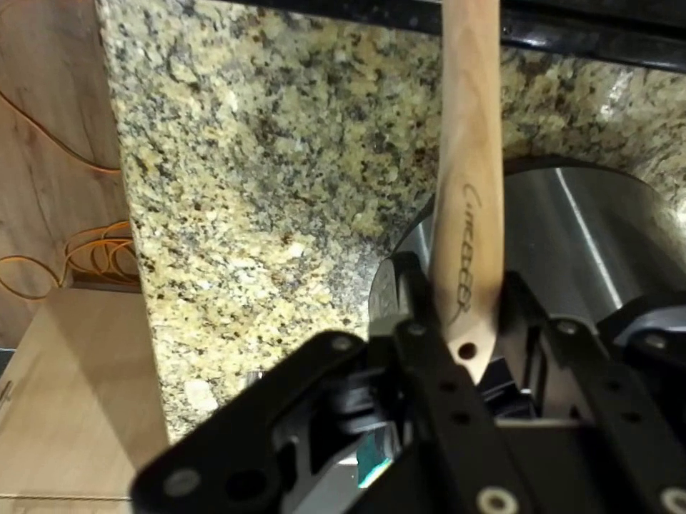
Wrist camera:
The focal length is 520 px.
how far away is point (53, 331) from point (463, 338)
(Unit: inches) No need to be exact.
61 in.
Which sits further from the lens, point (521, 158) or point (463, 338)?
Point (521, 158).
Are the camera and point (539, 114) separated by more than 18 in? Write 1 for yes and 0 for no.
0
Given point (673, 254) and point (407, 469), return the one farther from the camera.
Point (673, 254).
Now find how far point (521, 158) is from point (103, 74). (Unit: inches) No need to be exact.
45 in.
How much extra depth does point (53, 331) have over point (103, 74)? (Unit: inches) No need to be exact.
9 in.
